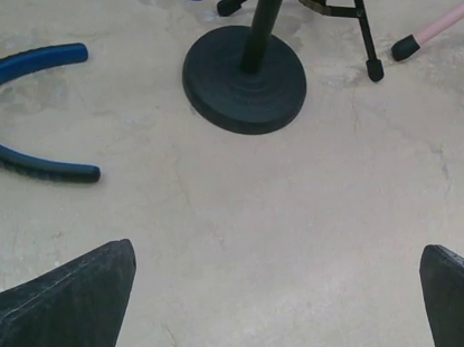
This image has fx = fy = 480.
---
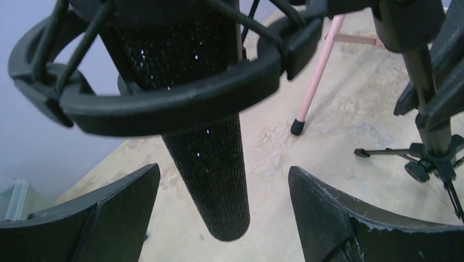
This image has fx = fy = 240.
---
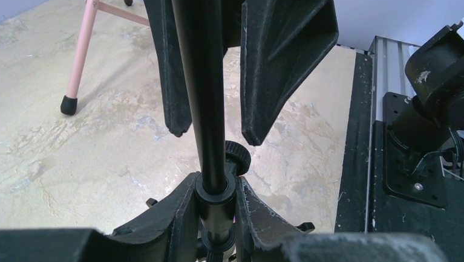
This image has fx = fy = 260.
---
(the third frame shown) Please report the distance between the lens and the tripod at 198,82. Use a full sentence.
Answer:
The image puts the tripod at 198,82 at a depth of 69 millimetres.
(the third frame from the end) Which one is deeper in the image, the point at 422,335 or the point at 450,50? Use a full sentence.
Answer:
Measured from the camera, the farther of the point at 450,50 and the point at 422,335 is the point at 450,50.
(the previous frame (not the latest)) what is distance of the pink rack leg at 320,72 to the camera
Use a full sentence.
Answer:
The depth of the pink rack leg at 320,72 is 346 millimetres.
